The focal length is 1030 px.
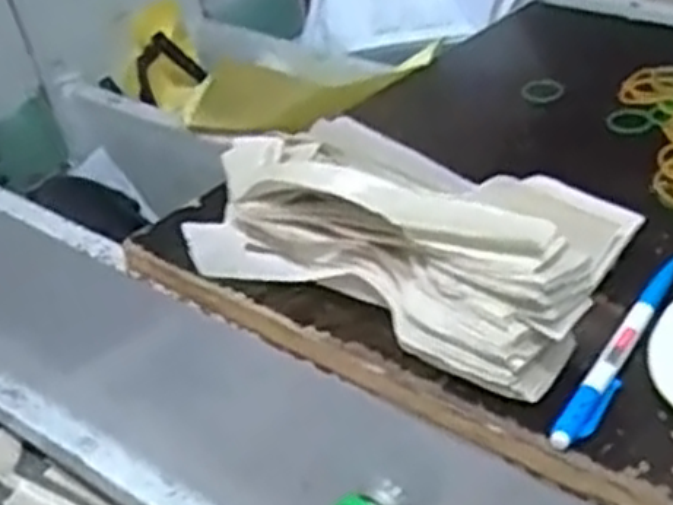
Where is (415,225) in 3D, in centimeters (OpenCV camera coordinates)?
(3.5, -1.2, 45.3)

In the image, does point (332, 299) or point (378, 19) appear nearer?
point (332, 299)

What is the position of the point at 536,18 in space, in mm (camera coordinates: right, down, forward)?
(156, -183, 796)

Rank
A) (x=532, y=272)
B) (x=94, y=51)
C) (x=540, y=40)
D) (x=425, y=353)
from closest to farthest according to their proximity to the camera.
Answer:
(x=532, y=272), (x=425, y=353), (x=540, y=40), (x=94, y=51)

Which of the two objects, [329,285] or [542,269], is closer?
[542,269]

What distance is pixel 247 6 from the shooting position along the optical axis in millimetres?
1017

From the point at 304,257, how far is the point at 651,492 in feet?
0.687

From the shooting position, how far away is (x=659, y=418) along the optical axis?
0.416 meters

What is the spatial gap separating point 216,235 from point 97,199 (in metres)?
0.352

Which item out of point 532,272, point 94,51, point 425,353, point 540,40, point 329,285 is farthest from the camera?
point 94,51

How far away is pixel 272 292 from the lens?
525 millimetres

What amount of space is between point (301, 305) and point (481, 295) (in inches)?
4.25

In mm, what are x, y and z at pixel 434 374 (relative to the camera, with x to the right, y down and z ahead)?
(44, 55, 461)

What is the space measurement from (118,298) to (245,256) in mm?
440

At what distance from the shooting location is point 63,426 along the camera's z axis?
80.7 cm

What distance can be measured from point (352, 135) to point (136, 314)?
1.445ft

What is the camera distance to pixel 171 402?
36.89 inches

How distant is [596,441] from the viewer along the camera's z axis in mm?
409

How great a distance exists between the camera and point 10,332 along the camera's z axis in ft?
3.181

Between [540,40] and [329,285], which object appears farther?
[540,40]

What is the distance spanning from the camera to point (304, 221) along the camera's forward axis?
51.9 centimetres

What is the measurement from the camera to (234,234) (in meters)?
0.548

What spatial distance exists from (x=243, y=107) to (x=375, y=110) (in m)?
0.091
